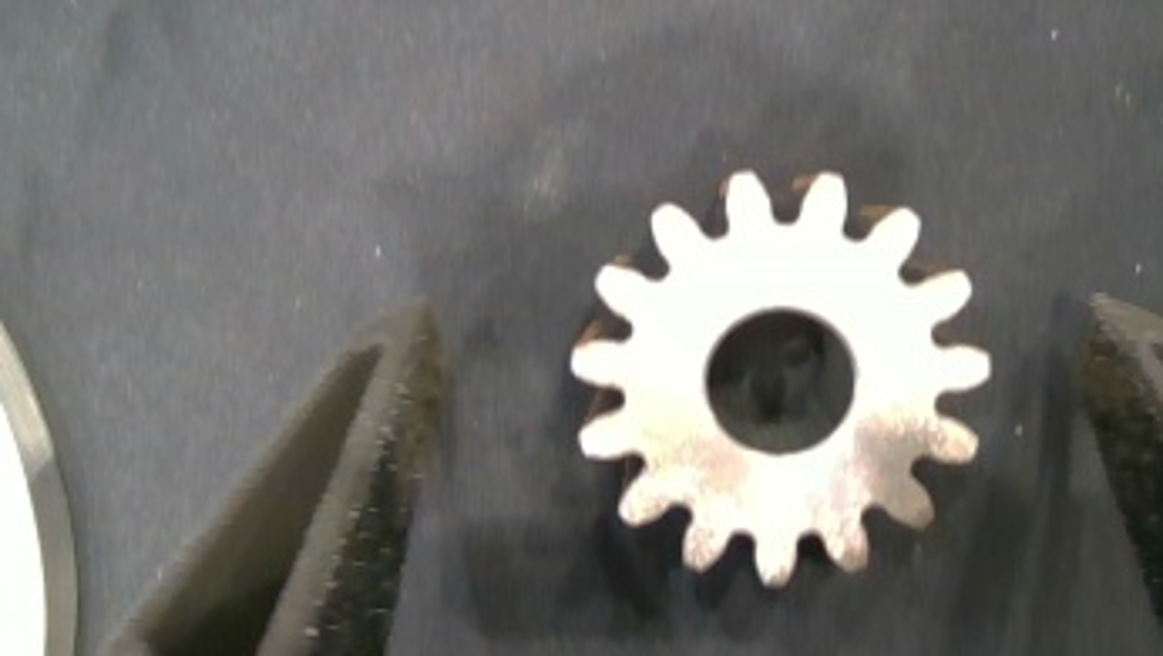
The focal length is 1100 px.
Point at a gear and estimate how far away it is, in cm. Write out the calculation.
Location: (771, 496)
Endpoints: (751, 540), (812, 178)
Apparent span = √((812 - 751)² + (540 - 178)²) = 367 px
Physical span ≈ 3.9 cm
Depth = focal length · physical span / apparent span = 1100 · 3.9 / 367 = 11.7 cm
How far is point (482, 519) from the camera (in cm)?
13.8
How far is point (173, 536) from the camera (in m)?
0.139
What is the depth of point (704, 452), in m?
0.117
